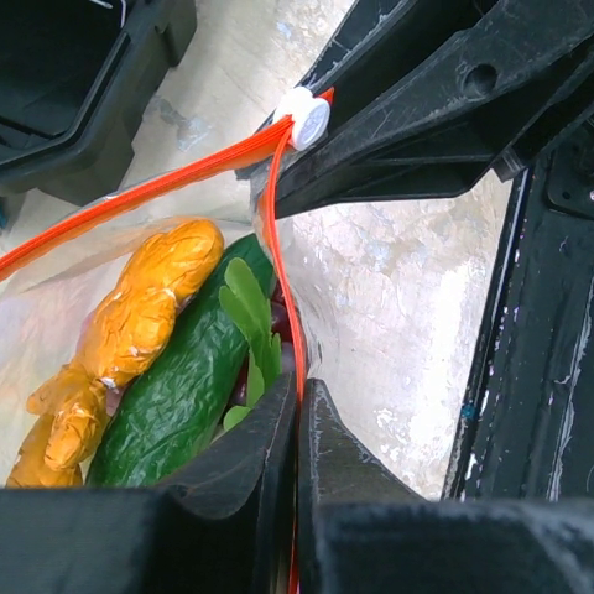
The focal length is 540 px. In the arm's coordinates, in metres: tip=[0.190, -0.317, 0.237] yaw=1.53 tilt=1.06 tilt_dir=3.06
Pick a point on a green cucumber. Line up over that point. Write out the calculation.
Green cucumber: pixel (173, 401)
Going straight down, the gripper lands at: (291, 405)
Offset right in the picture: about -0.044 m
Offset up in the picture: about -0.004 m
Picture right, in the arm's axes = (cos(yaw), sin(yaw)) = (cos(1.53), sin(1.53)) = (0.041, 0.999)
Picture up, in the arm's axes = (-sin(yaw), cos(yaw)) = (-0.999, 0.041)
Move = offset right * picture right + offset up * picture up = -0.044 * (0.041, 0.999) + (-0.004) * (-0.999, 0.041) = (0.002, -0.044) m
Goal = tip + move = (0.190, -0.317) + (0.002, -0.044) = (0.192, -0.361) m
Distance to move = sqrt(0.002^2 + (-0.044)^2) = 0.044 m
Lined up to begin with (within 0.02 m)? 0.044 >= 0.02, so no
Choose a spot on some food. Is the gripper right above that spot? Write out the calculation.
Food: pixel (173, 260)
Going straight down, the gripper lands at: (291, 405)
Offset right in the picture: about -0.048 m
Offset up in the picture: about 0.049 m
Picture right, in the arm's axes = (cos(yaw), sin(yaw)) = (cos(1.53), sin(1.53)) = (0.041, 0.999)
Picture up, in the arm's axes = (-sin(yaw), cos(yaw)) = (-0.999, 0.041)
Move = offset right * picture right + offset up * picture up = -0.048 * (0.041, 0.999) + 0.049 * (-0.999, 0.041) = (-0.051, -0.046) m
Goal = tip + move = (0.190, -0.317) + (-0.051, -0.046) = (0.139, -0.363) m
Distance to move = sqrt((-0.051)^2 + (-0.046)^2) = 0.069 m
Lined up (within 0.02 m)? 0.069 >= 0.02, so no
